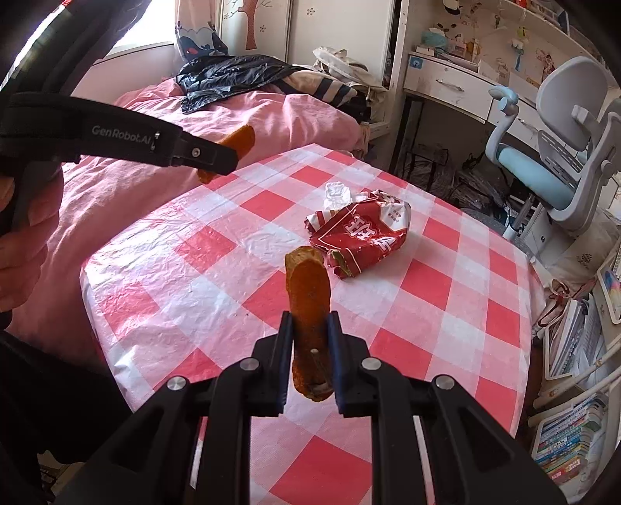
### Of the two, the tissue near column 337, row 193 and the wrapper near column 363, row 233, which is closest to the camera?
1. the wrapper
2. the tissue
1

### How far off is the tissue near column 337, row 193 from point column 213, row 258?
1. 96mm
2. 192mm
2

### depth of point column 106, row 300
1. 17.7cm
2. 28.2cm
1

